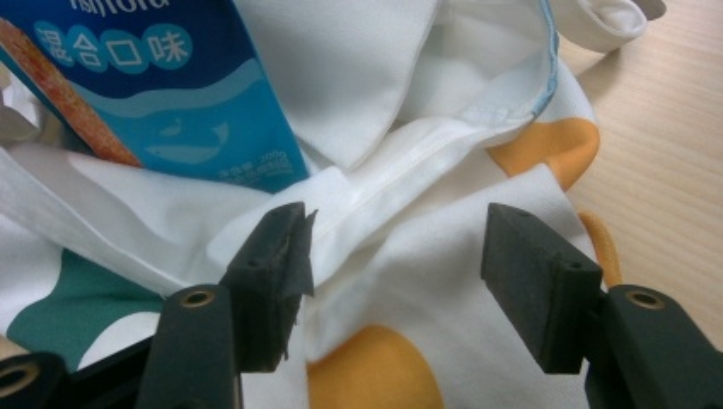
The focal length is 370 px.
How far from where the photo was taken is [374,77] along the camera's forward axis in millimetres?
161

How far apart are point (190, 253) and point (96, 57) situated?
81mm

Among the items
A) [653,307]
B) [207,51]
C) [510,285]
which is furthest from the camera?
[207,51]

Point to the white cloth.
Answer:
(399, 247)

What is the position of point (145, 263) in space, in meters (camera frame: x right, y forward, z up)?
(-0.088, 0.150, -0.024)

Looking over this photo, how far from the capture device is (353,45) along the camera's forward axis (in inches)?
6.21

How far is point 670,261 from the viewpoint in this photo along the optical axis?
0.544ft

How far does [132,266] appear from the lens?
0.150 m

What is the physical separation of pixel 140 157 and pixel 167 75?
0.159ft

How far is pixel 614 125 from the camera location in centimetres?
21.2

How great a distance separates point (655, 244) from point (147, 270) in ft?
0.737

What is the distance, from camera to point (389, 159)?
15.9 centimetres

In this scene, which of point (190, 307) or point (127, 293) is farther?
point (127, 293)

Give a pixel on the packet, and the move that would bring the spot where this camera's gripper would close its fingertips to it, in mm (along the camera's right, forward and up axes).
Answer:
[161, 94], offset (-84, 26, 48)

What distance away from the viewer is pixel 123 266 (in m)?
0.151

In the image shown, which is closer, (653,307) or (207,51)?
(653,307)

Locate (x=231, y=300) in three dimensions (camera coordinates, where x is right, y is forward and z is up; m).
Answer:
(-0.023, 0.065, -0.017)

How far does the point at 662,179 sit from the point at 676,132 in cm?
3.8

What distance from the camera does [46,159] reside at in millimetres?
160
